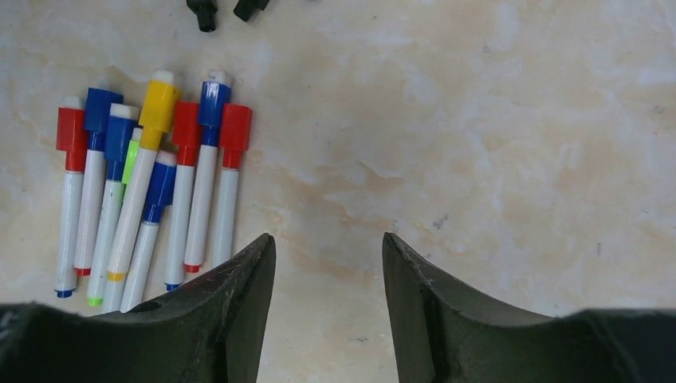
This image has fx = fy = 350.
Q: Is the blue pen cap @ 163,175 left or right of the gripper, and by how much? Report lengths in cm. Use a full sentence.
A: Lining my fingers up with the blue pen cap @ 163,175 takes a sideways move of 9.0 cm left.
Q: Would a 2.7 cm advance of the TCP along its approach vector fall short of the red cap @ 235,123?
A: yes
Q: gap between jaw tips and the marker @ 217,85? Report lengths in cm. Tell me briefly.
A: Measured from the fingertips, the marker @ 217,85 is 10.2 cm away.
Q: Estimate the left/right move needed to align the gripper with the red cap @ 235,123. Report lengths in cm. Use a full sentence.
A: Measured left/right from the fingertips, the red cap @ 235,123 sits 5.0 cm left.
Q: How far does the hand have to reach forward to get level with the blue pen cap @ 163,175? Report lengths in cm. Use a full sentence.
A: Ignoring sideways offset, the blue pen cap @ 163,175 is ahead of the fingertips along the approach axis by 4.5 cm.
